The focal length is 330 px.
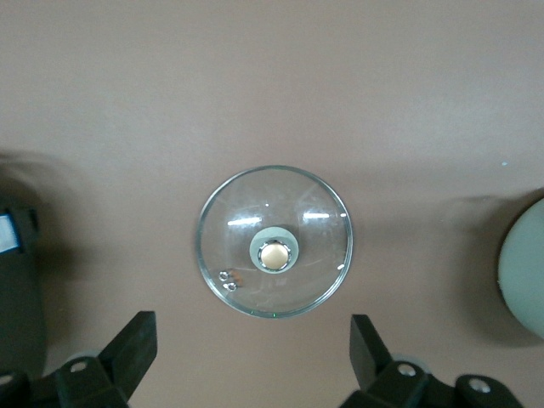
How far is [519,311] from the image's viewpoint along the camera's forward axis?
484 millimetres

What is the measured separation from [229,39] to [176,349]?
483 mm

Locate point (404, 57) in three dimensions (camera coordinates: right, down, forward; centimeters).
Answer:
(18.8, -21.8, 47.5)

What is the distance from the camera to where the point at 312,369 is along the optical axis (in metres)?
0.54

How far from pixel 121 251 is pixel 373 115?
434 mm

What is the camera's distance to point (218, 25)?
46.1 cm

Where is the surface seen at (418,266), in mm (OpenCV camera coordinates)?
(229, 93, 521)

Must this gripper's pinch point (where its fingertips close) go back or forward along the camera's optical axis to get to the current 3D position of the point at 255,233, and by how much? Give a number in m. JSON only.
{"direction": "forward", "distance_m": 0.338}

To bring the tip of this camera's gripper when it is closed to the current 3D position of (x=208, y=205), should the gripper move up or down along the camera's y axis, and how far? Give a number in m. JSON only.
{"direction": "up", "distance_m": 0.066}

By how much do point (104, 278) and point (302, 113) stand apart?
1.295ft

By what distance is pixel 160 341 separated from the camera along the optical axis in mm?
528

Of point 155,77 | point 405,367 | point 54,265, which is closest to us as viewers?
point 405,367

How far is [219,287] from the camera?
515mm

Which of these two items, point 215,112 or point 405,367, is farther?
point 215,112

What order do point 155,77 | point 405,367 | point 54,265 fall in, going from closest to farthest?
1. point 405,367
2. point 155,77
3. point 54,265

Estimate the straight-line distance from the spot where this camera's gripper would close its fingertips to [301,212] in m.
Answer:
0.34

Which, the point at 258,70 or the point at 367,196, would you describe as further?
the point at 367,196

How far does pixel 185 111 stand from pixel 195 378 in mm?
426

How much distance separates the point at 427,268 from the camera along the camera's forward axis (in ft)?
1.71

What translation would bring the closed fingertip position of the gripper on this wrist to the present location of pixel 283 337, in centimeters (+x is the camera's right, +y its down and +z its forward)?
(2.5, 14.9, 36.9)

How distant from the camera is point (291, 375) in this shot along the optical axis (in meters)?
0.54

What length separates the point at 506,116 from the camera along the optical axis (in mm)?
491

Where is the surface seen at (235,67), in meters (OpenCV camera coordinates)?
(-0.055, -0.201, 0.470)

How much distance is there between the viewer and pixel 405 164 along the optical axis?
49.7 cm

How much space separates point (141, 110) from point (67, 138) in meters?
0.12

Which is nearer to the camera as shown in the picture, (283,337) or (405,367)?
(405,367)

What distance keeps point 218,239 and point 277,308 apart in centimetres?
14.6
